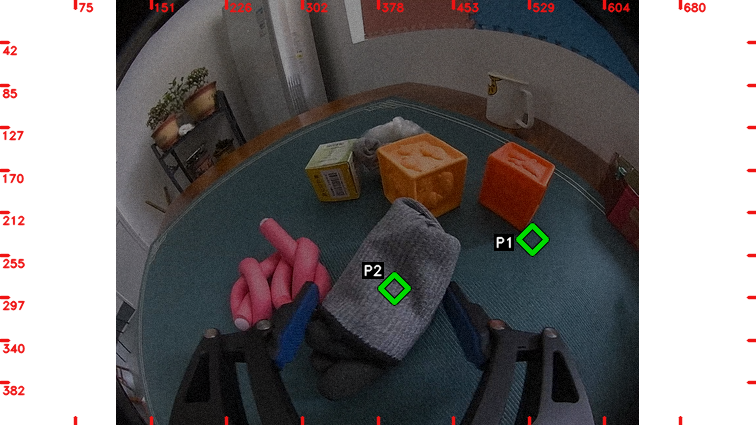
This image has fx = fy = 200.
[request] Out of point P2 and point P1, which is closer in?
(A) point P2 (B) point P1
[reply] (A)
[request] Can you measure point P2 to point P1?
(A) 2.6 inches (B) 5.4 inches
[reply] (B)
